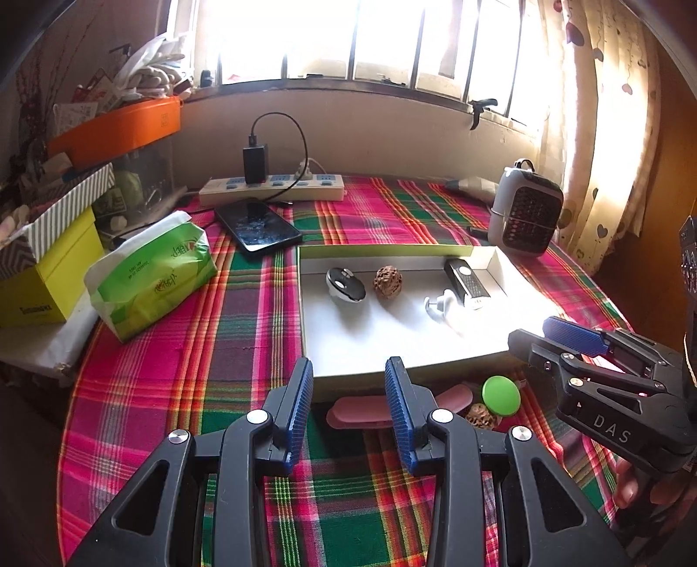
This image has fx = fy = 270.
Input: If this picture were rotated 180 degrees, would the power strip at 272,187 end up to the left or right of the small grey heater at 525,209?
Output: right
Input: Poking the small grey heater at 525,209 so it drifts away from the power strip at 272,187: left or right side, as the camera sees it?
Output: left
Input: If this photo were flipped vertically, top to bottom, would the silver-black lighter-like block at 467,282 be on the left or right side of the phone at 257,227?
Output: right
Input: Considering only the shallow white box lid at 392,349 and the phone at 257,227, is the phone at 257,227 in the foreground or the background?
Output: the background
Input: With fake shallow focus locked on the nearest part of the scene, which of the phone at 257,227 or the green tissue pack at 153,274 would look softer?
Output: the phone
